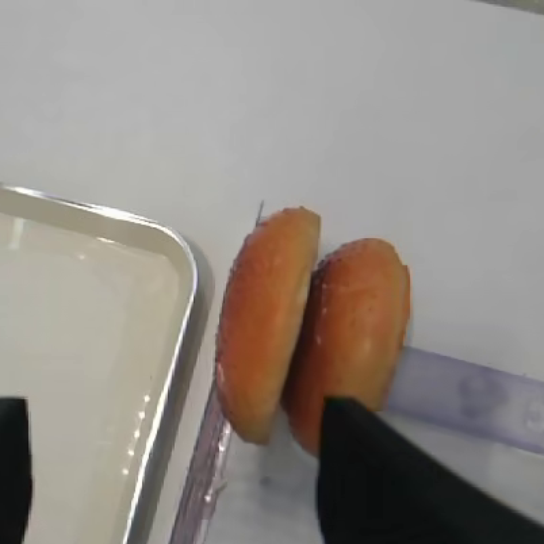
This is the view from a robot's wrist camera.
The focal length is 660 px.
What's the fingertip-to-target distance if the target is the paler bun seen at 269,280 (cm)?
11.3 centimetres
